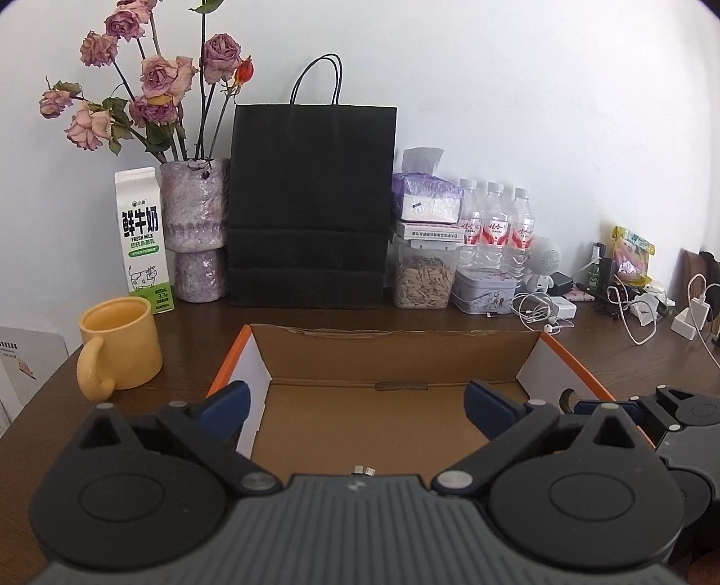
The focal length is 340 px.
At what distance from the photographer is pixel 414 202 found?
1.583ft

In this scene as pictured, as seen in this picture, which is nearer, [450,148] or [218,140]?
[218,140]

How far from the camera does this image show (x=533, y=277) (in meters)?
0.655

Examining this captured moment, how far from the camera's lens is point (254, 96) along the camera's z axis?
19.95 inches

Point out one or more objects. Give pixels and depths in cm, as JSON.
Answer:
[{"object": "yellow mug", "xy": [119, 348], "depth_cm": 28.4}, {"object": "open cardboard box", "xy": [396, 355], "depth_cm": 34.6}]

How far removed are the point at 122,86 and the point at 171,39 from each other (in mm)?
137

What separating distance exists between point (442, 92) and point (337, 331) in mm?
502

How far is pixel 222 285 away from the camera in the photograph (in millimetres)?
550

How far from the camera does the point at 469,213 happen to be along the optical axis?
0.603m

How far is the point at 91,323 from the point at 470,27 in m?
0.804

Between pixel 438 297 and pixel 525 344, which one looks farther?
pixel 438 297

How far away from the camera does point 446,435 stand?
0.291m

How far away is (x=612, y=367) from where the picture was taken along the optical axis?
40.0cm

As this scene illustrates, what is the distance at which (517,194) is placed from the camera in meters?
0.600

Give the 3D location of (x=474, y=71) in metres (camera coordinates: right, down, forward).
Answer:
(0.228, -0.448, 0.518)

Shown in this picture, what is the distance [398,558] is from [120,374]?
366 millimetres

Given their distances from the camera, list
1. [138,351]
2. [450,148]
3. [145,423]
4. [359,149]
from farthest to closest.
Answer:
[450,148]
[359,149]
[138,351]
[145,423]

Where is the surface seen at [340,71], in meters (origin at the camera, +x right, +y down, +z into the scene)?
(-0.030, -0.402, 0.493)
